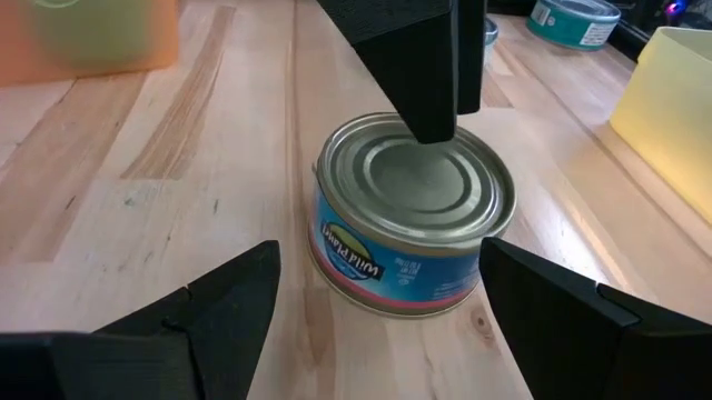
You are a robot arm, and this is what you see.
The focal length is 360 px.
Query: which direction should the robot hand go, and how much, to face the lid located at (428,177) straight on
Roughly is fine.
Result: 0.02 m right and 0.01 m up
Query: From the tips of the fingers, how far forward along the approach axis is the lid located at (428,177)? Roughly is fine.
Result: approx. 0.04 m
